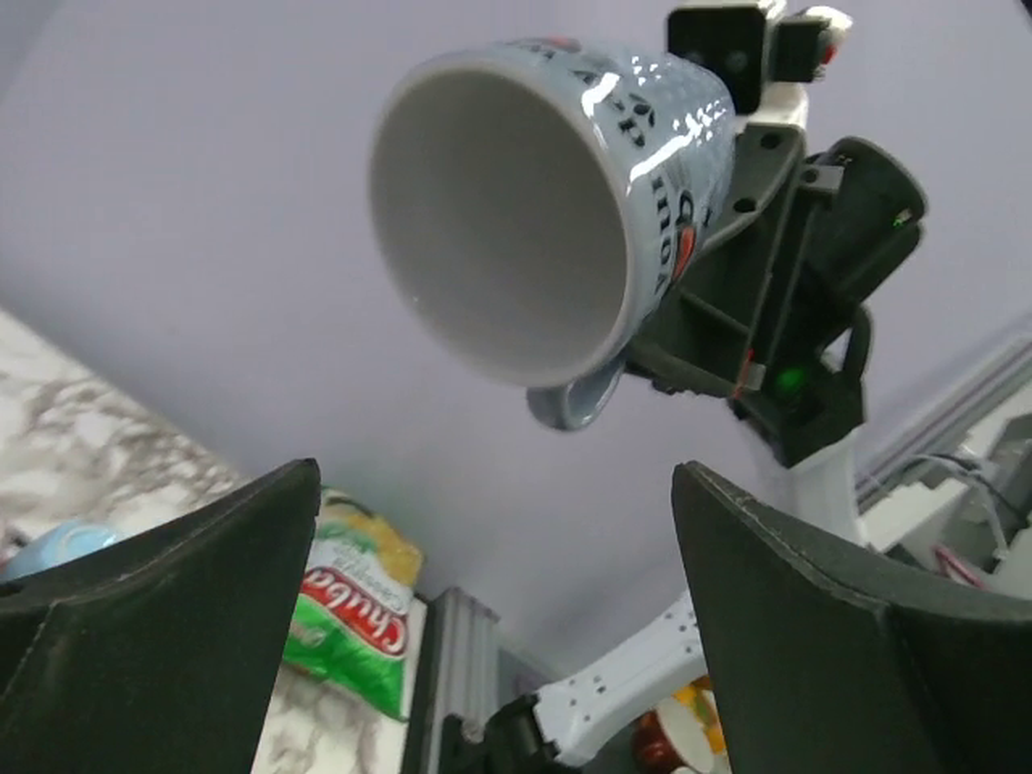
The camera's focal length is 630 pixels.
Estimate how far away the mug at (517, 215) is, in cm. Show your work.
True size ≈ 7.3 cm
Opposite edges: (442, 341), (620, 47)
Apparent size = √((620 - 442)² + (341 - 47)²) = 344 px
Distance = focal length · true size / apparent size = 630 · 7.3 / 344 = 13.4 cm
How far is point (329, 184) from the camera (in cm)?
68.8
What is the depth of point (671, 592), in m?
0.911
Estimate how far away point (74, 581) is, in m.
0.078
